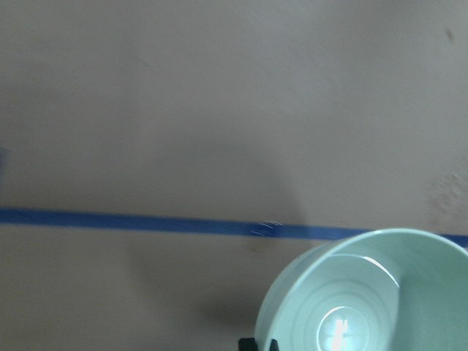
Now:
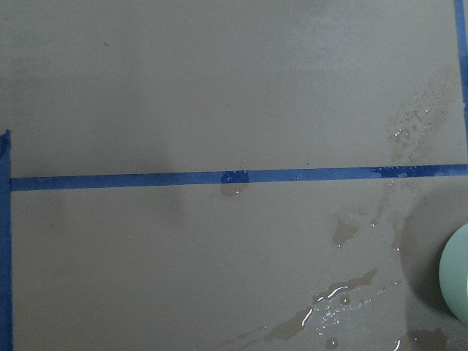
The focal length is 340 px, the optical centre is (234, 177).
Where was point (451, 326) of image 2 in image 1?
out of view
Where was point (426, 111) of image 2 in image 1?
out of view
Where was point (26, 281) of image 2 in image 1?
out of view
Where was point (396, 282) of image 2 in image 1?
out of view
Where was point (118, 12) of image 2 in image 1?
[204, 47]
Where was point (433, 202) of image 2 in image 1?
out of view
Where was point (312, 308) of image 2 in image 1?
out of view
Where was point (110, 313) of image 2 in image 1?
out of view
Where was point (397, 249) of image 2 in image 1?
hidden
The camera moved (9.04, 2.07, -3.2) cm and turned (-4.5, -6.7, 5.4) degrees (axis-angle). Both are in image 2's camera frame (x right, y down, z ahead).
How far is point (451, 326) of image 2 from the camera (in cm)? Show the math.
In image 1: out of view, so can't triangulate
Depth by eye ≈ 29.8 cm
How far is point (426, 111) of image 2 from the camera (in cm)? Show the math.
In image 1: out of view, so can't triangulate
Depth by eye ≈ 30.5 cm
